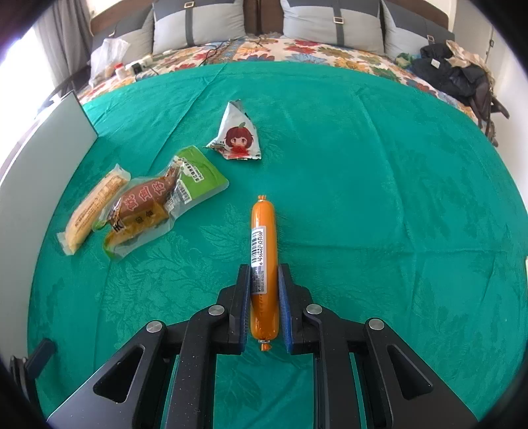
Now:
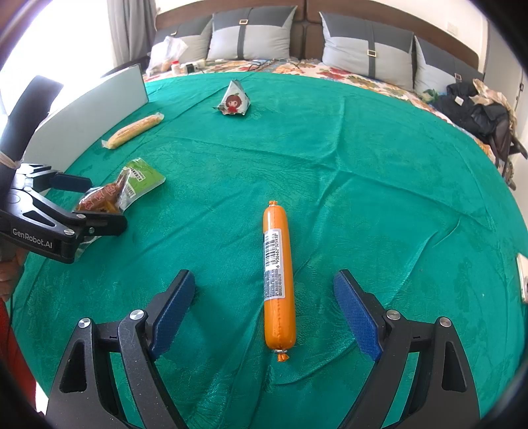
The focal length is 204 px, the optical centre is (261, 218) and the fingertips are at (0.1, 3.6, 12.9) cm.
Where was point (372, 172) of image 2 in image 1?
[438, 238]
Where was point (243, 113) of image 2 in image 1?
[258, 155]
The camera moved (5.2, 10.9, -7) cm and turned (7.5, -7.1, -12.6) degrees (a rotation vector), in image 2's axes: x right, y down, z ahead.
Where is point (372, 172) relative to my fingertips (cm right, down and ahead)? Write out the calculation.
Same point in image 1: (438, 238)
Lens distortion: too large to triangulate
Estimated depth ≈ 17.2 cm
Right of the camera ≈ 10.7 cm
Down from the camera ≈ -4.4 cm
Offset = (right, down, depth) - fingertips = (10.7, -4.4, 17.2) - (0.1, 3.6, 12.9) = (10.6, -8.0, 4.3) cm
Would closing now pinch that exact spot? no
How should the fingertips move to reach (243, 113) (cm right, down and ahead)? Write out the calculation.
Same point in image 1: (258, 155)
Lens distortion: too large to triangulate
Estimated depth ≈ 24.2 cm
Right of the camera ≈ -2.4 cm
Down from the camera ≈ -13.8 cm
Offset = (right, down, depth) - fingertips = (-2.4, -13.8, 24.2) - (0.1, 3.6, 12.9) = (-2.5, -17.4, 11.3) cm
Would closing now pinch that exact spot? no
